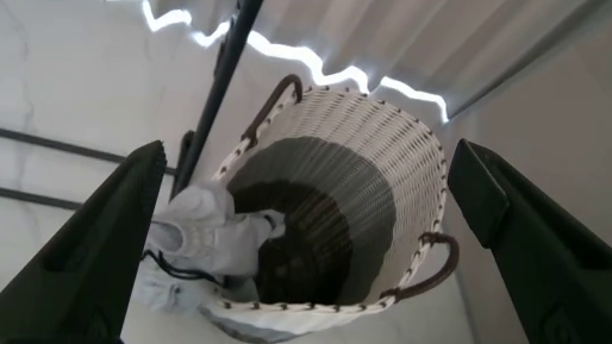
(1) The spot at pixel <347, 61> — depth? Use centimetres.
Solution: Roughly 135.5 centimetres.
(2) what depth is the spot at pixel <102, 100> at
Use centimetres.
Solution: Roughly 96.7 centimetres.
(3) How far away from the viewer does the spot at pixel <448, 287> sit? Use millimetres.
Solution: Roughly 1140 millimetres.
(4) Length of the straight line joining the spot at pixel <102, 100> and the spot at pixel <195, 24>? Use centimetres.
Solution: Roughly 41.3 centimetres.
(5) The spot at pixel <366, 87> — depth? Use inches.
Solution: Roughly 55.9 inches.
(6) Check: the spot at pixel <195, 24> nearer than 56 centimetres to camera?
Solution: No.
